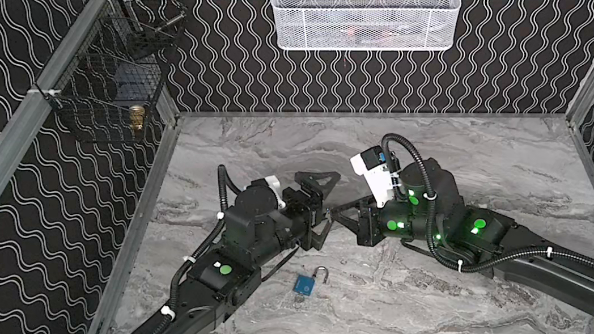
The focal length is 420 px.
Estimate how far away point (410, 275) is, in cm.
92.5
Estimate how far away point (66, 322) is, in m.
0.818
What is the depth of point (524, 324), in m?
0.862
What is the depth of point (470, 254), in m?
0.550
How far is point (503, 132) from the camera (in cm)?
118.5
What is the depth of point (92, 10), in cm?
86.8
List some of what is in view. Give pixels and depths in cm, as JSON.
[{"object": "blue padlock", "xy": [304, 285], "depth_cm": 90.2}, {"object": "black wire basket", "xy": [108, 89], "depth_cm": 94.5}, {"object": "white wire basket", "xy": [416, 18], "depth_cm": 95.8}]
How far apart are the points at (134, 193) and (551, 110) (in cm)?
118.3
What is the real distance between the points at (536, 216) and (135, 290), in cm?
92.8
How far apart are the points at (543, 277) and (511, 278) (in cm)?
4.0
